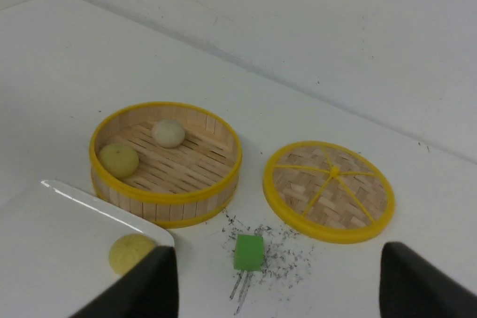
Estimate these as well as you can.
which is smaller irl, the basket at pixel (177, 190) or the green cube at pixel (250, 243)
green cube
Across the image, toward the basket at pixel (177, 190), which way does the green cube at pixel (250, 243) need to go? Left or right?
left
To get to the basket at pixel (177, 190), does the green cube at pixel (250, 243) need to travel up or down in the frame?
up
